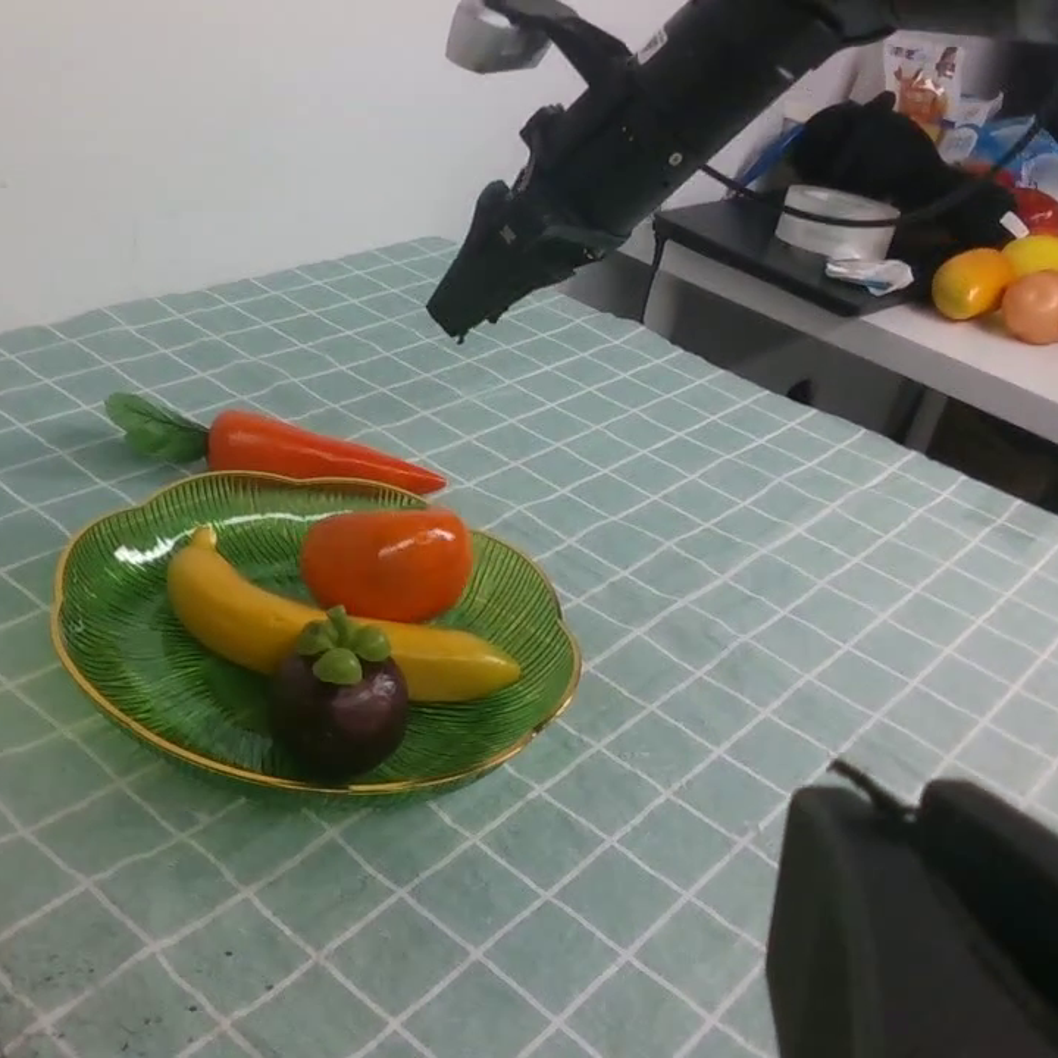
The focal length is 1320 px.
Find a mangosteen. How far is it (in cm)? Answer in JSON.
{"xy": [338, 688], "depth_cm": 54.5}
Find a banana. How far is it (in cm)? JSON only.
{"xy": [240, 619], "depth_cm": 60.5}
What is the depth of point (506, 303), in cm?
62.5
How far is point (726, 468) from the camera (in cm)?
91.5
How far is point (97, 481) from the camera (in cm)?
77.2
